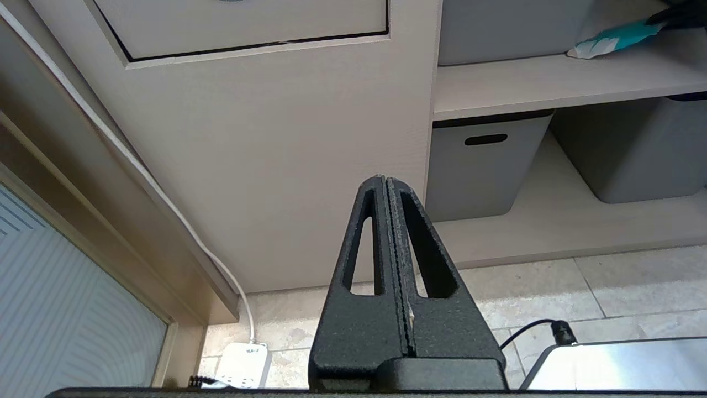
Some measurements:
Input: How much farther from the viewer is the spot at (143, 285) than the spot at (599, 362)?
Output: 5.5 in
Input: More than 9 in between the camera and the spot at (526, 45)? Yes or no?
Output: yes
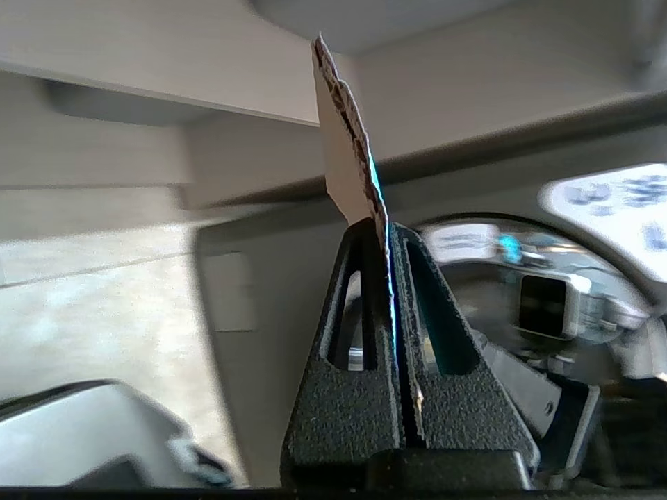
Input: How much farther from the viewer is the spot at (203, 355) than the spot at (85, 35)?
Output: 23.9 in
Input: More than 10 in between the camera and the spot at (251, 135)? Yes or no?
Output: yes
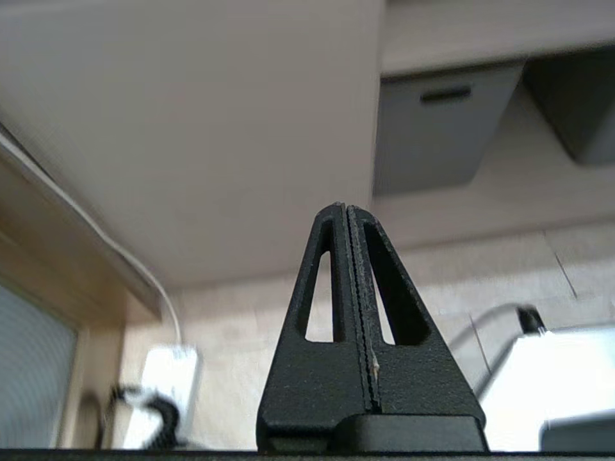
Input: How much farther from the viewer is the spot at (473, 277) than the spot at (363, 134)?
Output: 10.6 in
Input: More than 10 in between the camera and the spot at (32, 349)? Yes or no?
Output: yes
